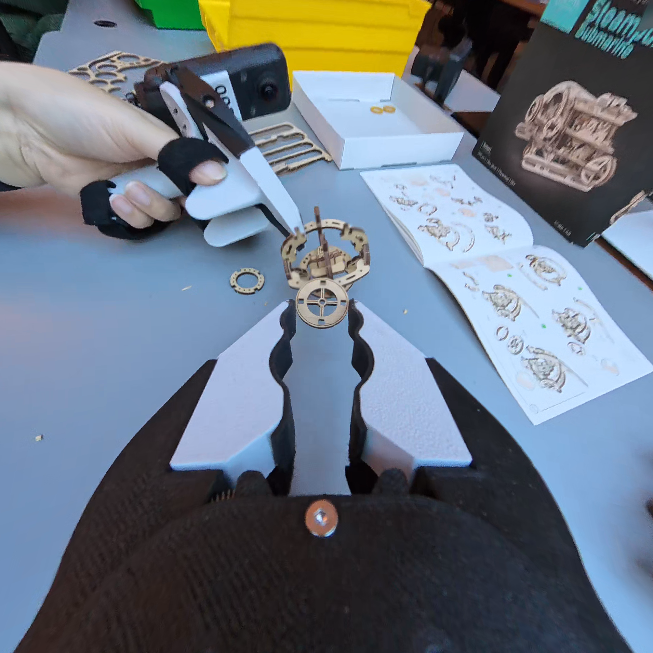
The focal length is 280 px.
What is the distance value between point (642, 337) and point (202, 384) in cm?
35.9

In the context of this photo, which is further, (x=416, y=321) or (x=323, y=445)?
(x=416, y=321)

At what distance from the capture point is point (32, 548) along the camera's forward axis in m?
0.12

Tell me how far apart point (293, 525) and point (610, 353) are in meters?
0.30

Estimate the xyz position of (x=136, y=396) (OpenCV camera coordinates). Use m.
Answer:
(-0.114, 0.042, 0.165)

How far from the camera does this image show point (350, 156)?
1.037ft

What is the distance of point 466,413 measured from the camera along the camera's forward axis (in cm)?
7.4

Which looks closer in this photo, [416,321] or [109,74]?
[416,321]

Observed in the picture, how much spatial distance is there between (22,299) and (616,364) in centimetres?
44.9

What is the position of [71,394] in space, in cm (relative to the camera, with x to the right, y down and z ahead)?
(-15.0, 4.0, 16.2)

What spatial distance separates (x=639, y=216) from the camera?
0.35m

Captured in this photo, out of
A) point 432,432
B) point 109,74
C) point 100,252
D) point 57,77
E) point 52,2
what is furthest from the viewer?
point 52,2

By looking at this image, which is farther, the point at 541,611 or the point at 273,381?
the point at 273,381

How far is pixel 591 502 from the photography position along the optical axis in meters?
0.17

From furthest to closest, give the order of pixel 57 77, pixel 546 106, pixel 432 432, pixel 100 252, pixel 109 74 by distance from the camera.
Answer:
pixel 109 74 > pixel 546 106 > pixel 100 252 > pixel 57 77 > pixel 432 432

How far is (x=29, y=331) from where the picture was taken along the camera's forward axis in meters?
0.18

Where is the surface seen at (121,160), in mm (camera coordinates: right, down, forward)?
(-134, -109, 181)

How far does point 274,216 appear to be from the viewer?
197 mm

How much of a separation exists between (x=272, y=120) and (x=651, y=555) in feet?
1.73

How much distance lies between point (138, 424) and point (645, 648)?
0.28 m

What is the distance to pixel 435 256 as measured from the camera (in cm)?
26.1

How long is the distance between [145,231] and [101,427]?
0.16 m

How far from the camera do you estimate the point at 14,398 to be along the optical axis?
156 millimetres
